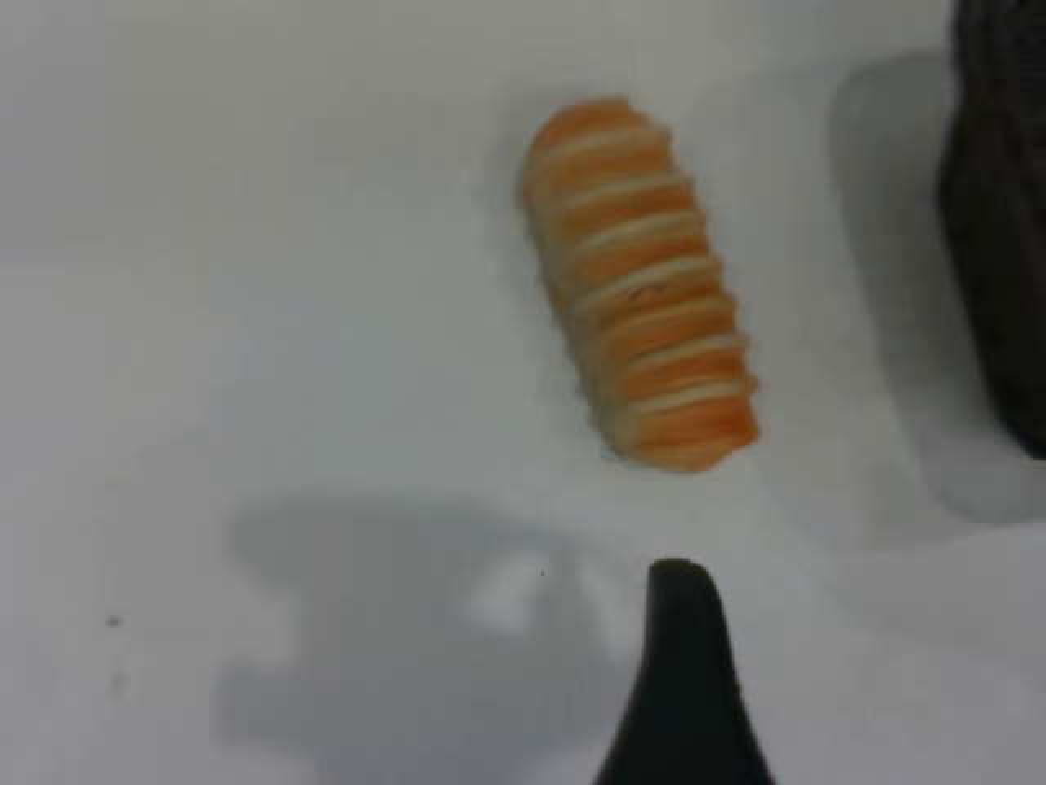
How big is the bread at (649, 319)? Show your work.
Physical size ≈ 14.4 cm
Endpoints: (574, 107), (702, 469)
Size in the image = √((702 - 574)² + (469 - 107)²) = 384 px
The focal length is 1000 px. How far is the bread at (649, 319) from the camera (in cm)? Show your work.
Distance = focal length × physical size / size in the image = 1000 × 14.4 / 384 = 37.5 cm
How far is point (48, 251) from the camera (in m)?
0.380
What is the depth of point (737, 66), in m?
0.430
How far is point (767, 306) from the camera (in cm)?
41.3
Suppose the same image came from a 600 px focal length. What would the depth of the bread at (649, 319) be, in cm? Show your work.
Distance = focal length × physical size / size in the image = 600 × 14.4 / 384 = 22.5 cm
